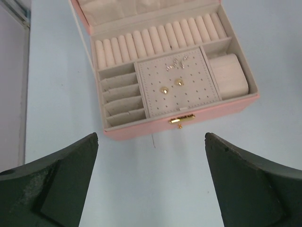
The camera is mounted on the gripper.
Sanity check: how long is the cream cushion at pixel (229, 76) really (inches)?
Approximately 2.6 in.
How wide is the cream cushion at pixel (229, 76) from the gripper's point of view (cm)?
Approximately 4.2 cm.
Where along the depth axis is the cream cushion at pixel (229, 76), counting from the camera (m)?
Approximately 0.270 m.
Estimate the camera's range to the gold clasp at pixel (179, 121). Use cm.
Approximately 26.5 cm.
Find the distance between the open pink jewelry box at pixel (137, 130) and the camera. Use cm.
Approximately 28.2 cm.
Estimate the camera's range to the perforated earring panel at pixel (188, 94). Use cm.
Approximately 26.8 cm.
